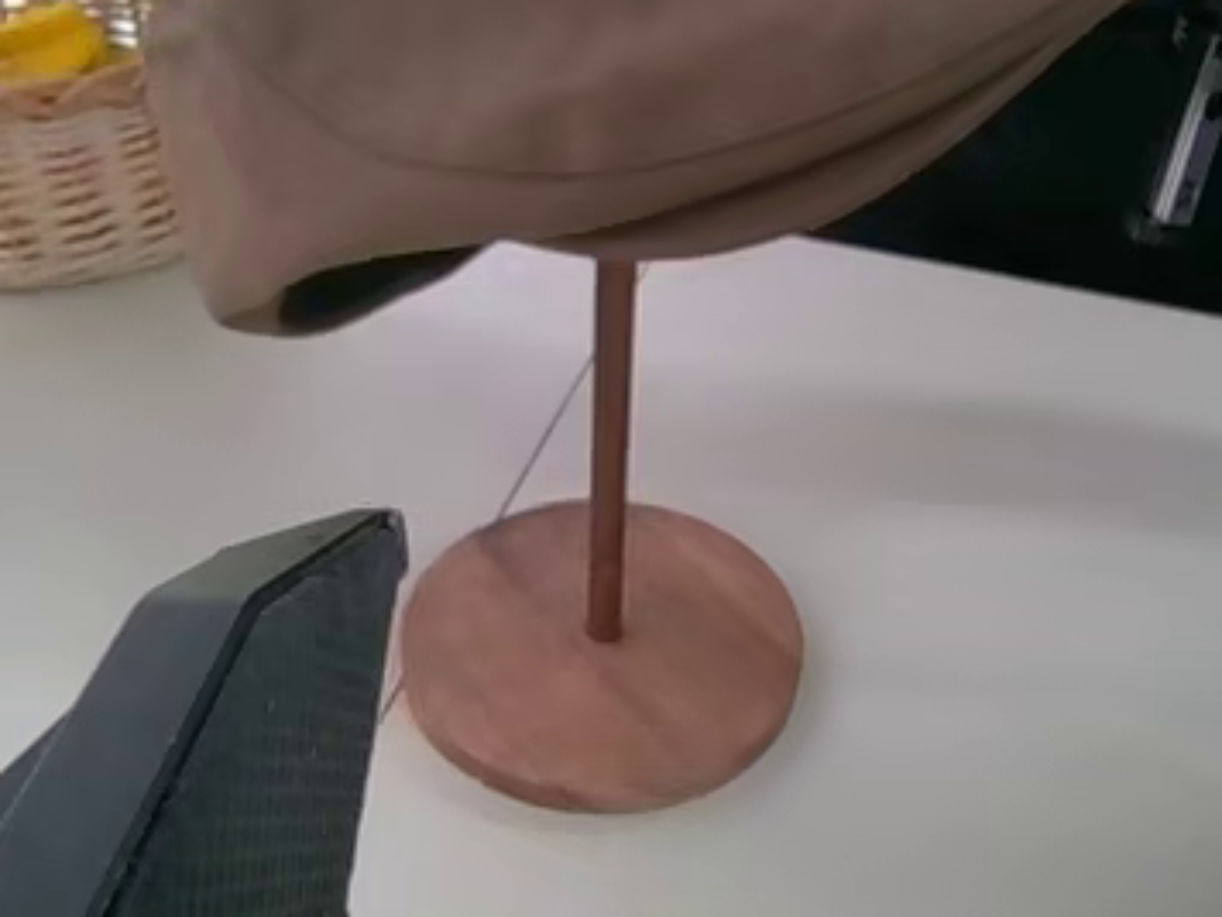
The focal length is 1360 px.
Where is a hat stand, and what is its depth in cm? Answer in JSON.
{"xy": [605, 647], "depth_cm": 44.9}
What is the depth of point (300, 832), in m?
0.081
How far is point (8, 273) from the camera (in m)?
0.589
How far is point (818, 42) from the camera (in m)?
0.262
